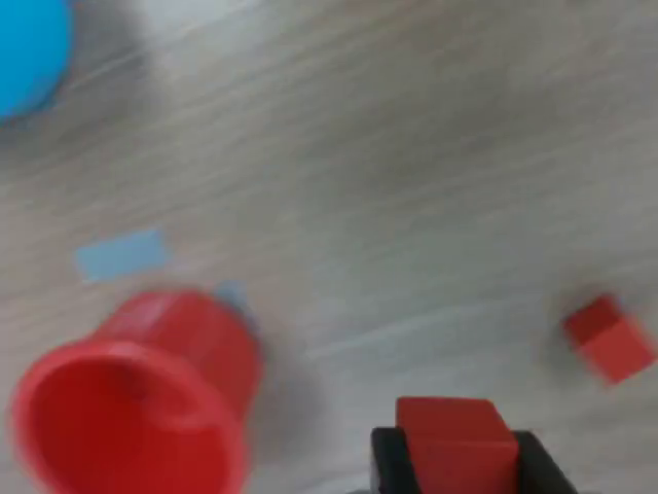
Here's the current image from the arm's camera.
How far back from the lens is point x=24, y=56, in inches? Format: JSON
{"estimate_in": 8.9}
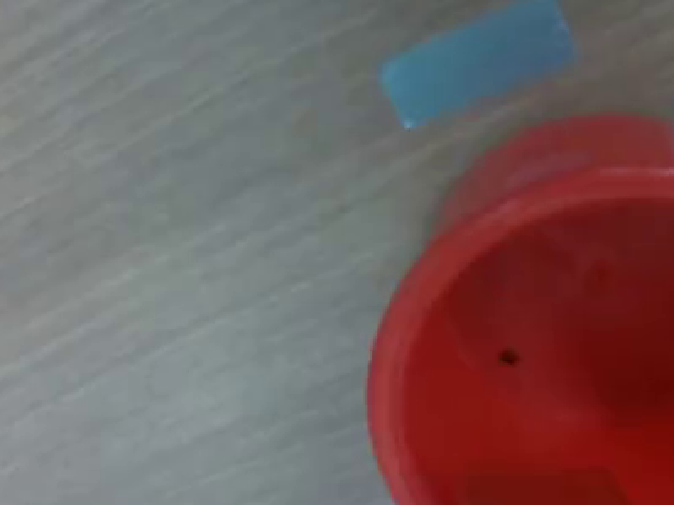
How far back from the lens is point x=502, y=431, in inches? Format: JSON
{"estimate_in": 10.1}
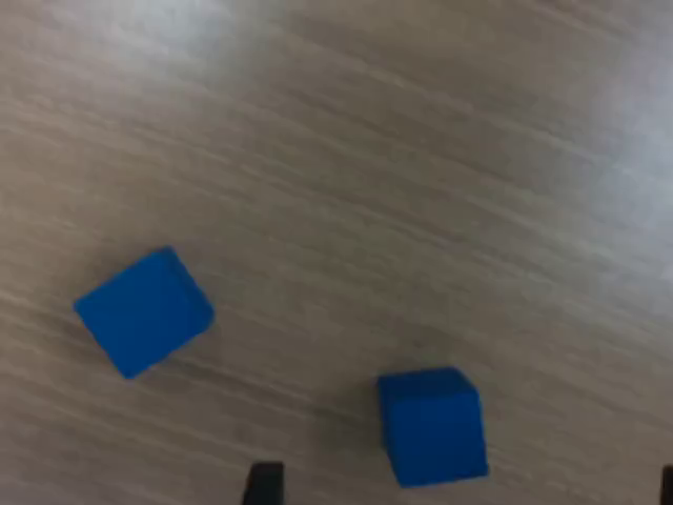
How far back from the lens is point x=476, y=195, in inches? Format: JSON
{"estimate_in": 8.0}
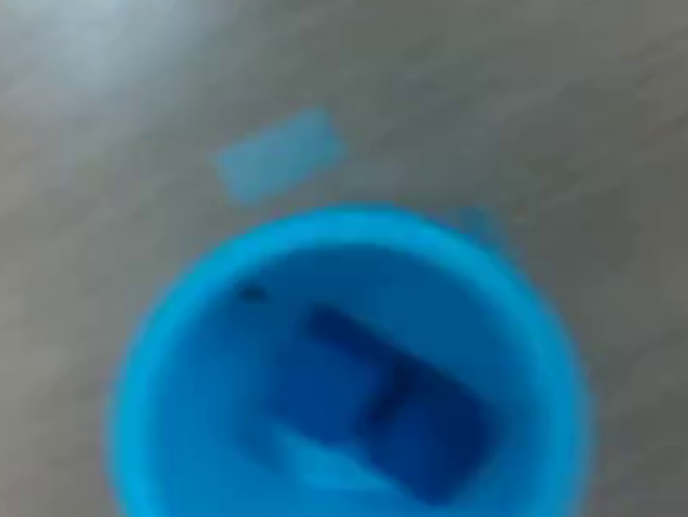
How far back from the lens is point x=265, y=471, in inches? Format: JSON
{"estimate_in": 11.2}
